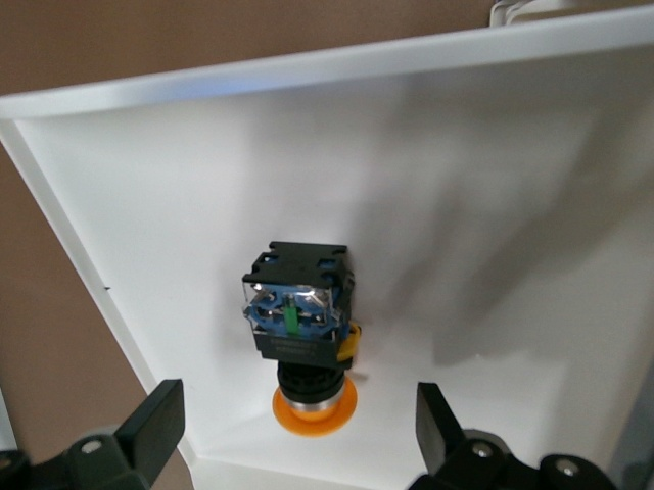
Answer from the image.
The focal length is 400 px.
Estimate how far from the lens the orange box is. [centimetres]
Orange box not visible.
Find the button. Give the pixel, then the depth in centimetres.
(x=302, y=328), 16.7 cm
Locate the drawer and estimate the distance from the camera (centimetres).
(x=153, y=194), 18.0 cm
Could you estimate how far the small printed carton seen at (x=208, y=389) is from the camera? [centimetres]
Not in this picture.
